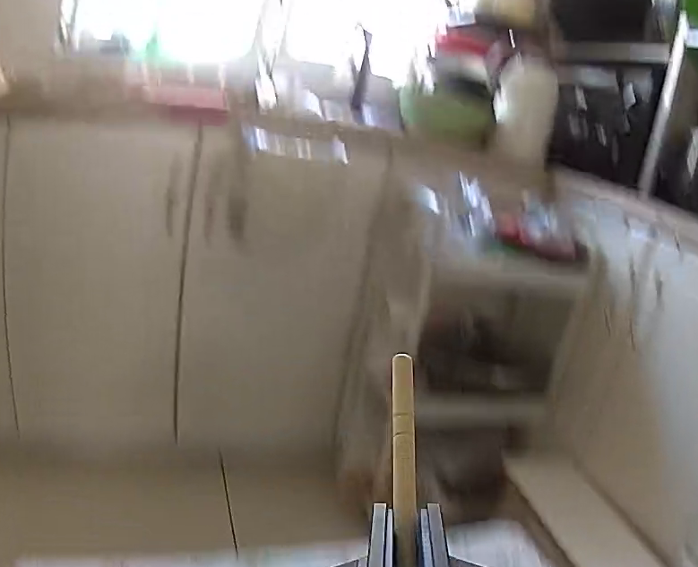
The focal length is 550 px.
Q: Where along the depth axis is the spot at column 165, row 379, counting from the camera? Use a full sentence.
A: In camera coordinates, the spot at column 165, row 379 has a depth of 109.3 cm.
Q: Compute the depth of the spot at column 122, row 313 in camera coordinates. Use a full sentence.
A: The spot at column 122, row 313 appears at a camera distance of 102.3 cm.
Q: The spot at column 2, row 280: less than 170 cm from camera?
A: yes
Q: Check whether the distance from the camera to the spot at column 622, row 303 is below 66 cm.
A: no
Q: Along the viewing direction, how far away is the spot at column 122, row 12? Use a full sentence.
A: The spot at column 122, row 12 appears at a camera distance of 132.3 cm.
